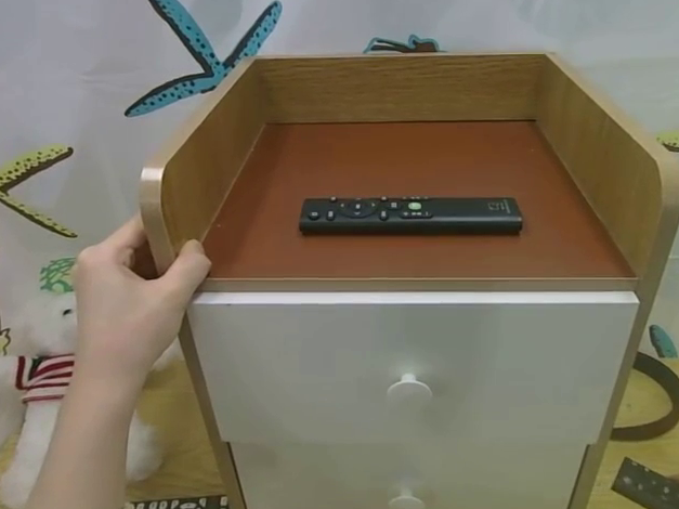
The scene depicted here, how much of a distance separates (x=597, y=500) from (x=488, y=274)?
0.476 meters

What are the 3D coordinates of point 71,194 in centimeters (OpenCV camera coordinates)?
(-30.3, -7.7, 66.9)

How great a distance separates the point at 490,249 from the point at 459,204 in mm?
44

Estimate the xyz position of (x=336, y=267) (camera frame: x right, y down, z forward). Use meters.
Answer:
(-0.002, 0.009, 0.365)

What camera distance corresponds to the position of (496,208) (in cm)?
39.2

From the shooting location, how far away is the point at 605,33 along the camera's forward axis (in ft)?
1.750

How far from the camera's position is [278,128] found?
0.587 meters

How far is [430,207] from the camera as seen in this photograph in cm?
39.3

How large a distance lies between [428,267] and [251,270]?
111 millimetres

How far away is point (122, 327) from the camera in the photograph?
32.5 cm

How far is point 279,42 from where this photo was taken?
566mm

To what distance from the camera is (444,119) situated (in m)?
0.577

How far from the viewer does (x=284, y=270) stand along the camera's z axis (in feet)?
1.206

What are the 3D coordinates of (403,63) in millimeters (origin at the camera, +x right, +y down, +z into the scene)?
(63, -206, 543)

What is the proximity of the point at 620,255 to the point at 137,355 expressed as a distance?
0.297 meters

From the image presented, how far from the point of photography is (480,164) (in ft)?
1.566
